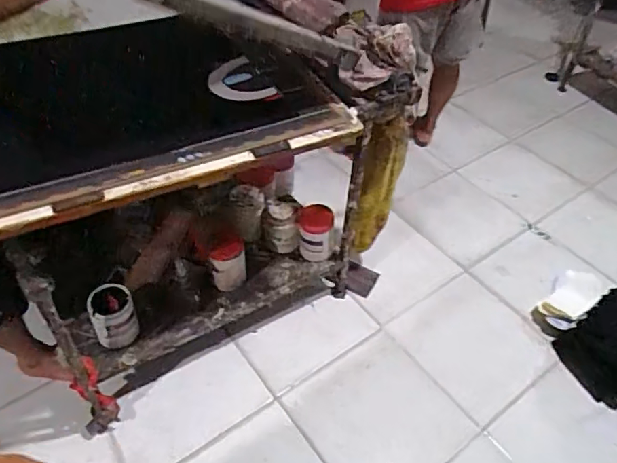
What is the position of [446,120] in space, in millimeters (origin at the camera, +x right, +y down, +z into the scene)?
(694, -560, 2631)

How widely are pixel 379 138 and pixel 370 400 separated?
2.375ft

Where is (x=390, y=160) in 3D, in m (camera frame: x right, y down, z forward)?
(0.223, -0.193, 1.422)

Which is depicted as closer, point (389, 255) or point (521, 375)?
point (521, 375)

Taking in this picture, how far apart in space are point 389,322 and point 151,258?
0.756 m

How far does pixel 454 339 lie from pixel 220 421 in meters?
0.748

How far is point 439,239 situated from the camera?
6.462ft

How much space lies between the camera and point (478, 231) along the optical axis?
2.011m

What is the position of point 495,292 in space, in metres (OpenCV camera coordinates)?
(0.632, 0.206, 1.777)

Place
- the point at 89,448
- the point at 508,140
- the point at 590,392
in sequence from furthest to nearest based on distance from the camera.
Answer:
the point at 508,140
the point at 590,392
the point at 89,448

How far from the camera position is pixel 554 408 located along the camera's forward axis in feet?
4.867

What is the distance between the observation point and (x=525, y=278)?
1.816 meters

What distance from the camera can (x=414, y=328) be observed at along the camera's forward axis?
1673mm

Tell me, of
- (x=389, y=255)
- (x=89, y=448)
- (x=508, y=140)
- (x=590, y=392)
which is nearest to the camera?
(x=89, y=448)

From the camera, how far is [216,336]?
155.9 cm

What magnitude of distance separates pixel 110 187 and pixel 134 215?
2.434 ft

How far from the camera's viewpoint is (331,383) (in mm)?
1501

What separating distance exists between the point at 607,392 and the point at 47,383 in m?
1.601

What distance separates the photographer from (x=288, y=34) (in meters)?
1.017

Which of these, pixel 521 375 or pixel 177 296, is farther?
pixel 521 375

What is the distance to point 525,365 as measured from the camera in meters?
1.579

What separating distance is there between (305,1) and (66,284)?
942mm

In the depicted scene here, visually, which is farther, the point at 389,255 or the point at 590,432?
the point at 389,255
